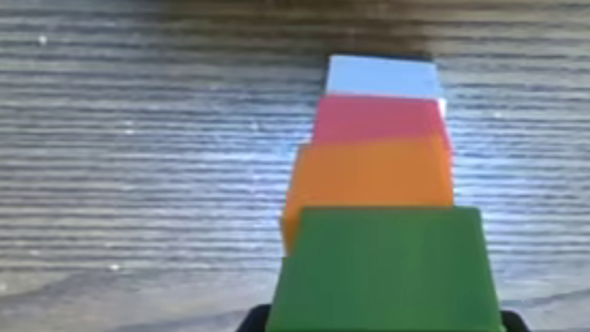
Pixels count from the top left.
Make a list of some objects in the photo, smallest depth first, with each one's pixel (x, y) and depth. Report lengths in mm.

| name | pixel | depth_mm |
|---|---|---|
| orange block | [387, 172] | 112 |
| pink block | [338, 118] | 131 |
| light blue block | [360, 76] | 160 |

